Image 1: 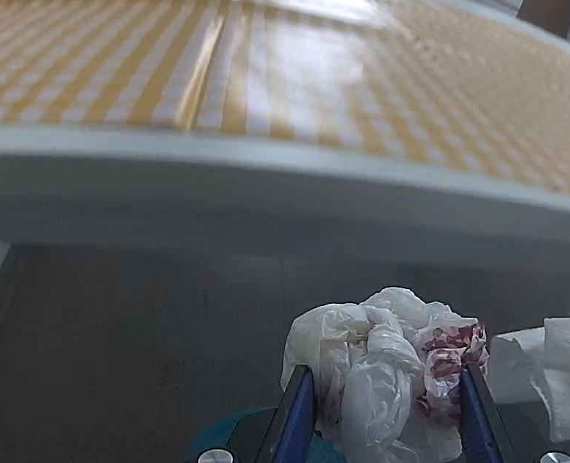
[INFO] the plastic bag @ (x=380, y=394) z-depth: 10.5 cm.
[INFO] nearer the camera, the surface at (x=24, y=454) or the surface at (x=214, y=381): The surface at (x=24, y=454).
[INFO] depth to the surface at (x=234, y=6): 37.6 cm.
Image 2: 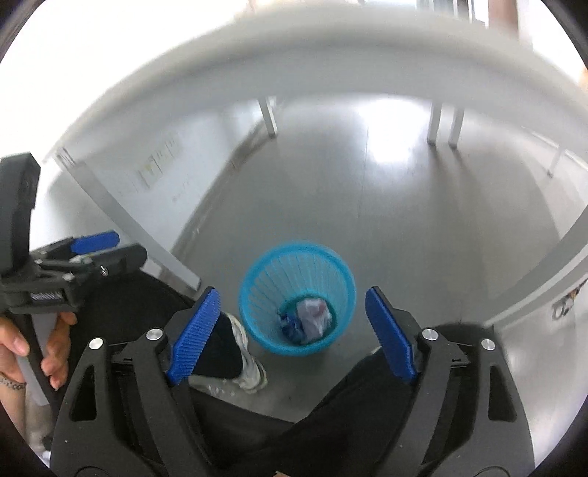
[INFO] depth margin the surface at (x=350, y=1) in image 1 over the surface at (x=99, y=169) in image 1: 37.7 cm.
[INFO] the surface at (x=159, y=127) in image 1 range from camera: 18.1 cm.
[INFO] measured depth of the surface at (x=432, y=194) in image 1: 18.5 cm.
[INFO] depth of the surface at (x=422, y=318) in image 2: 58.6 cm.
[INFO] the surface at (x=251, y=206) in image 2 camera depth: 102.3 cm.
